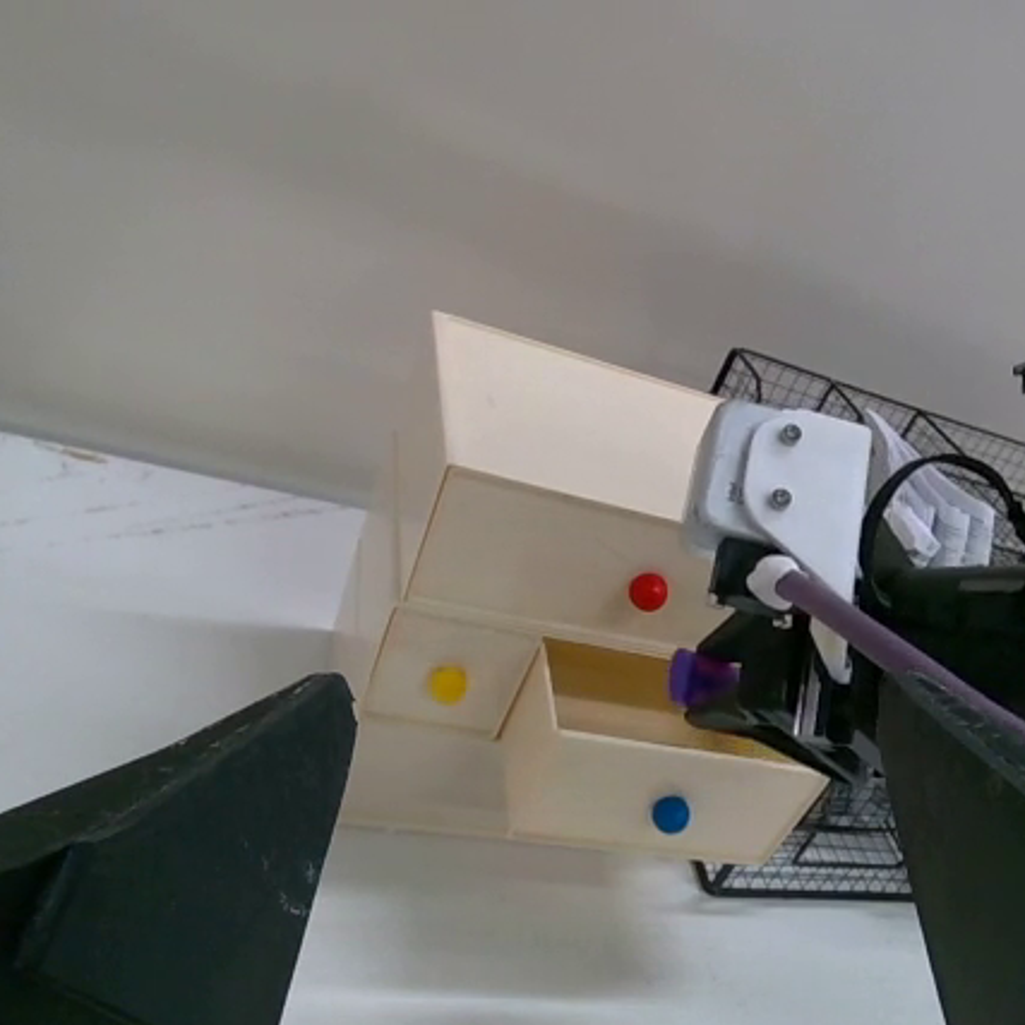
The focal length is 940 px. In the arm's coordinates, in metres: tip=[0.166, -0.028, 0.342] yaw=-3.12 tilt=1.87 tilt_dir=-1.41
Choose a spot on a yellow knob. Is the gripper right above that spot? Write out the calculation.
Yellow knob: at (450, 682)
Where the gripper would land: below the picture
Offset right in the picture ~ -0.009 m
Offset up in the picture ~ 0.255 m
Picture right, in the arm's axes = (cos(yaw), sin(yaw)) = (cos(-3.12), sin(-3.12)) = (-1.000, -0.022)
Picture up, in the arm's axes = (-sin(yaw), cos(yaw)) = (0.022, -1.000)
Move = offset right * picture right + offset up * picture up = -0.009 * (-1.000, -0.022) + 0.255 * (0.022, -1.000) = (0.015, -0.255) m
Goal = tip + move = (0.166, -0.028) + (0.015, -0.255) = (0.181, -0.283) m
Distance to move = sqrt(0.015**2 + (-0.255)**2) = 0.255 m
Lined up (within 0.02 m)? 0.255 >= 0.02, so no
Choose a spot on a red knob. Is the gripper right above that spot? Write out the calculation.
Red knob: at (646, 594)
Where the gripper would land: below the picture
Offset right in the picture ~ 0.064 m
Offset up in the picture ~ 0.267 m
Picture right, in the arm's axes = (cos(yaw), sin(yaw)) = (cos(-3.12), sin(-3.12)) = (-1.000, -0.022)
Picture up, in the arm's axes = (-sin(yaw), cos(yaw)) = (0.022, -1.000)
Move = offset right * picture right + offset up * picture up = 0.064 * (-1.000, -0.022) + 0.267 * (0.022, -1.000) = (-0.058, -0.268) m
Goal = tip + move = (0.166, -0.028) + (-0.058, -0.268) = (0.108, -0.296) m
Distance to move = sqrt((-0.058)**2 + (-0.268)**2) = 0.274 m
Lined up (within 0.02 m)? 0.274 >= 0.02, so no
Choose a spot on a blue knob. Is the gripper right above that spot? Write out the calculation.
Blue knob: at (673, 814)
Where the gripper would land: below the picture
Offset right in the picture ~ 0.112 m
Offset up in the picture ~ 0.214 m
Picture right, in the arm's axes = (cos(yaw), sin(yaw)) = (cos(-3.12), sin(-3.12)) = (-1.000, -0.022)
Picture up, in the arm's axes = (-sin(yaw), cos(yaw)) = (0.022, -1.000)
Move = offset right * picture right + offset up * picture up = 0.112 * (-1.000, -0.022) + 0.214 * (0.022, -1.000) = (-0.107, -0.216) m
Goal = tip + move = (0.166, -0.028) + (-0.107, -0.216) = (0.059, -0.244) m
Distance to move = sqrt((-0.107)**2 + (-0.216)**2) = 0.241 m
Lined up (within 0.02 m)? 0.241 >= 0.02, so no
